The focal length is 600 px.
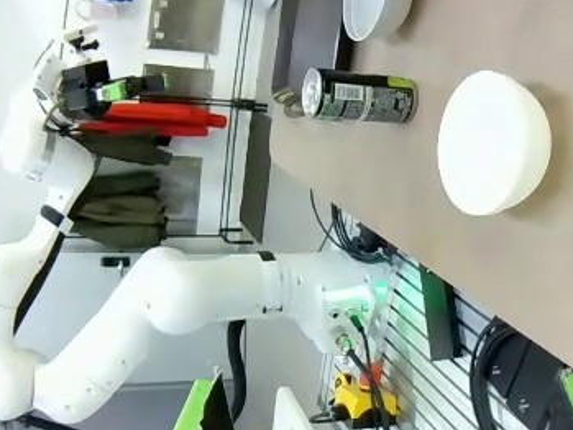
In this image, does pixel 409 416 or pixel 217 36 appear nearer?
pixel 409 416

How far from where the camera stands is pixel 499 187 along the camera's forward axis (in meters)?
0.420

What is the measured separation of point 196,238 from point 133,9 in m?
1.639

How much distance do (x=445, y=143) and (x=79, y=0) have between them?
3.669 metres

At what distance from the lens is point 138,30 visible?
3.708 m

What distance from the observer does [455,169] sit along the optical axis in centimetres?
47.3

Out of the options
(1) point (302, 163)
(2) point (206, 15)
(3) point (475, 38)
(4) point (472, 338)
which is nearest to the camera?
(3) point (475, 38)

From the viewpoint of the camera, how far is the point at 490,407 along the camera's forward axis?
67.1 cm

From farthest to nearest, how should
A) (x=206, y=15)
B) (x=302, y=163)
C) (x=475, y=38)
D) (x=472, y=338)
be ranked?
(x=206, y=15) → (x=302, y=163) → (x=472, y=338) → (x=475, y=38)

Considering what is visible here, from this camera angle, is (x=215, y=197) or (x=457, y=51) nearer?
(x=457, y=51)

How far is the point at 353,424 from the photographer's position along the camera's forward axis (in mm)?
925

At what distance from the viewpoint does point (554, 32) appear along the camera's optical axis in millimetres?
422

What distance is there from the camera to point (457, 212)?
1.835 ft

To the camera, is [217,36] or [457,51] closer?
[457,51]

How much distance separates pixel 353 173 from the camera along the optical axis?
79.5cm

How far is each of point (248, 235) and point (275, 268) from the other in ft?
10.835

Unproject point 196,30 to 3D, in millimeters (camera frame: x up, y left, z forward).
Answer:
(1207, 612, 3796)

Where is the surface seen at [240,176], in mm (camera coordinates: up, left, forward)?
(269, 325, 4170)

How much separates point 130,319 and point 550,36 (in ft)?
2.367

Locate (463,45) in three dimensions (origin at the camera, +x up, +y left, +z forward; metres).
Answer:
(0.166, -0.168, 0.546)

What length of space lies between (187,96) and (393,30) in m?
3.424

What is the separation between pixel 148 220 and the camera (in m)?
4.080

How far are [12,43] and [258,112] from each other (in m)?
1.741
